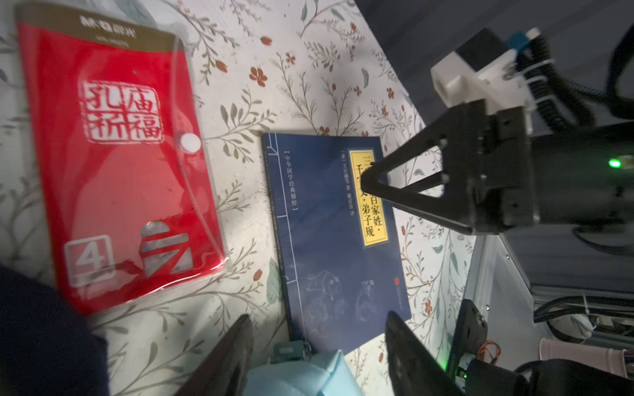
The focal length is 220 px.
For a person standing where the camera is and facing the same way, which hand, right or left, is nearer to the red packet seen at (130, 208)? left
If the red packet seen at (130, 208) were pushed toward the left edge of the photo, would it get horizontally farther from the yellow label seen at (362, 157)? yes
